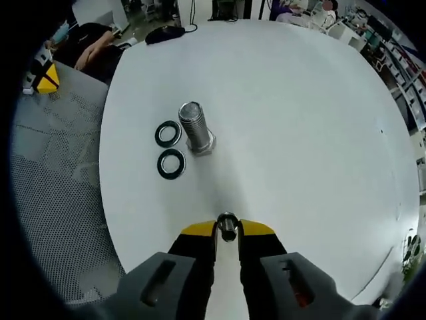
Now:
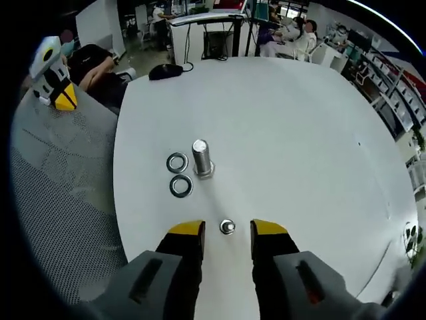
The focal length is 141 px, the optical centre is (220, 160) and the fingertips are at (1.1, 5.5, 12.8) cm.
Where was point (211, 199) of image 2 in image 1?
[207, 181]
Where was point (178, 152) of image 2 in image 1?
[171, 120]
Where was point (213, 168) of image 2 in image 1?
[212, 141]
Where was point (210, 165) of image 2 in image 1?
[209, 138]
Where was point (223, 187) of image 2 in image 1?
[224, 166]
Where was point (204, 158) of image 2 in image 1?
[199, 128]
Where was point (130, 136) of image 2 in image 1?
[119, 106]
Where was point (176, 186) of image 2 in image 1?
[165, 164]
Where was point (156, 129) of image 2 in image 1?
[148, 94]
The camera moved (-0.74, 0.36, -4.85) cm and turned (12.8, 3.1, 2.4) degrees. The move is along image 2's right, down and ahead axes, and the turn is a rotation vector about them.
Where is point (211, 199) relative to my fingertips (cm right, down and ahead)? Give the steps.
Match in image 1: (207, 181)
Lens distortion: small
Without the rotation = (207, 181) rotated by (-12.8, -3.1, -2.4) degrees = (200, 216)
Shift in y = 216 - 199 = 17 px
Pixels from centre = 216 - 160 = 56 px
Depth = (focal length * move down - pixels from centre * move ahead) / shift = (141 * 0.36 - 56 * (-4.85)) / 17 = (50.76 - (-271.6)) / 17 = 322.36 / 17 = 19.0 cm
Right of the camera = (x - centre x) * depth / focal length = (211 - 220) * 19.0 / 141 = -1.2 cm
Down from the camera = (y - centre y) * depth / focal length = (199 - 160) * 19.0 / 141 = 5.3 cm
Offset = (right, down, depth) - fingertips = (-1.2, 5.3, 19.0) - (1.1, 5.5, 12.8) = (-2.3, -0.2, 6.2) cm
If I closed now, would that point be between the fingertips? no
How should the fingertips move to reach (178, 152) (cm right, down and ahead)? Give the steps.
Match in image 1: (171, 120)
Lens distortion: too large to triangulate
Depth ≈ 22.7 cm
Right of the camera ≈ -7.0 cm
Down from the camera ≈ -1.3 cm
Offset = (right, down, depth) - fingertips = (-7.0, -1.3, 22.7) - (1.1, 5.5, 12.8) = (-8.1, -6.8, 9.9) cm
If I closed now, would that point be between the fingertips? no
